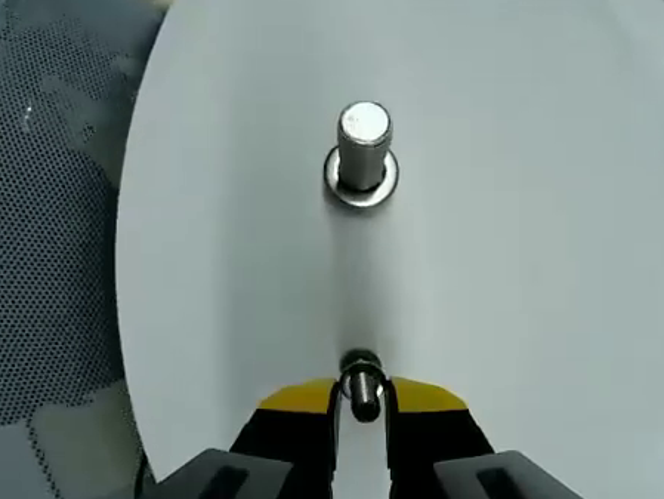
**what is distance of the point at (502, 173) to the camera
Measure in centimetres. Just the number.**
16

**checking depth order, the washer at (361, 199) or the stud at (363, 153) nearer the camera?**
stud

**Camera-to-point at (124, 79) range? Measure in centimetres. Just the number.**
19

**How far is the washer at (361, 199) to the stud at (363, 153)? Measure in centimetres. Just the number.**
4

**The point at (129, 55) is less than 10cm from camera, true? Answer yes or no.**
no

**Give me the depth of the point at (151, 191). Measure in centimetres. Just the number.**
17

